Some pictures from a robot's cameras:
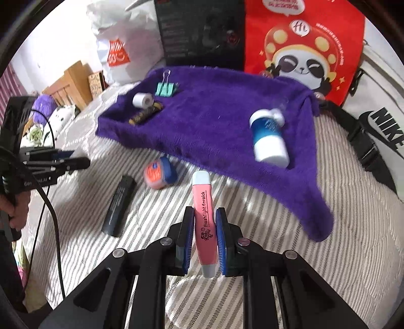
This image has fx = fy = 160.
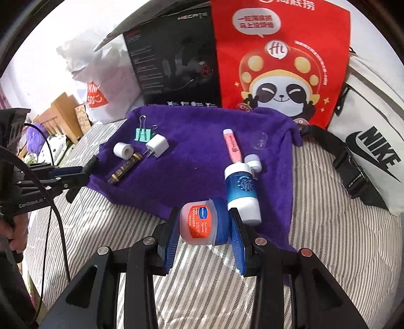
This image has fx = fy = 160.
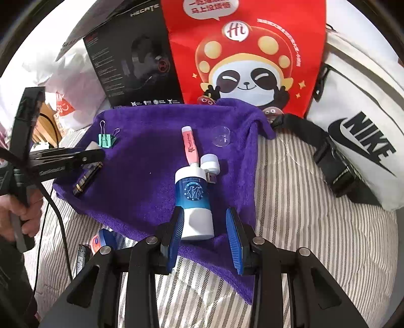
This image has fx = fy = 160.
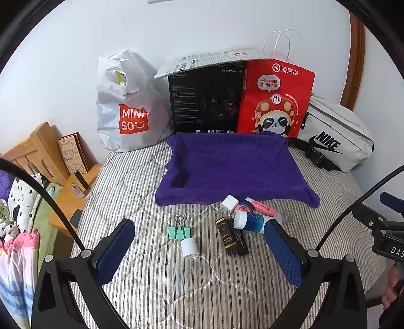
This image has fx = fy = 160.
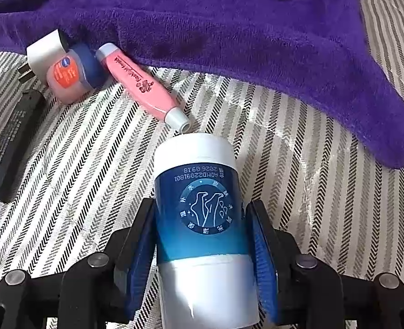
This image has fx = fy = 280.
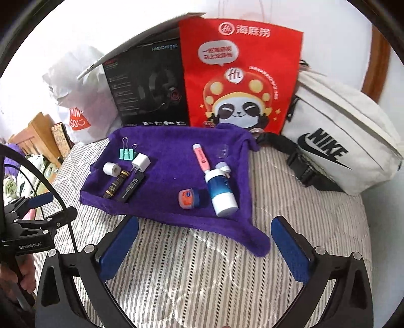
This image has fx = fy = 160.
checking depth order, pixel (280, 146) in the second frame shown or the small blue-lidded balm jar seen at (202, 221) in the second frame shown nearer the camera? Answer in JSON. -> {"result": "small blue-lidded balm jar seen at (202, 221) in the second frame shown"}
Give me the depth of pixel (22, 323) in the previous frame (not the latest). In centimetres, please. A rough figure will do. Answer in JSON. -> {"result_cm": 5}
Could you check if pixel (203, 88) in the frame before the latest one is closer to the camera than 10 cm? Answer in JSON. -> {"result": false}
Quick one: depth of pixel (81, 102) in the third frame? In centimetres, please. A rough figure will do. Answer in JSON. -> {"result_cm": 26}
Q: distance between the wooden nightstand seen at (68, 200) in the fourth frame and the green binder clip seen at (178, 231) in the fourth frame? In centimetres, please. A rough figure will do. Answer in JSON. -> {"result_cm": 64}
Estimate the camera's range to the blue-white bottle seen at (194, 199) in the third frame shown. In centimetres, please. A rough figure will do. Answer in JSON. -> {"result_cm": 15}
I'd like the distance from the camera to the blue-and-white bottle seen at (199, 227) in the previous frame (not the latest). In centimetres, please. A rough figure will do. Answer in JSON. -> {"result_cm": 9}
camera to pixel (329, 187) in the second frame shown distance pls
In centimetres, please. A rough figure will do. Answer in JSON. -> {"result_cm": 19}
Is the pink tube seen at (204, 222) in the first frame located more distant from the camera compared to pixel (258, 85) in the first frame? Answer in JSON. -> {"result": false}
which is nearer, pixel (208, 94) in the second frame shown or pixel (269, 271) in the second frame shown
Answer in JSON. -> {"result": "pixel (269, 271) in the second frame shown"}
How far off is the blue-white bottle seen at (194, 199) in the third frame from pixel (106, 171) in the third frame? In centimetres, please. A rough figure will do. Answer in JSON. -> {"result_cm": 18}
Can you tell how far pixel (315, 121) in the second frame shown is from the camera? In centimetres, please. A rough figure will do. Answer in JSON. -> {"result_cm": 24}
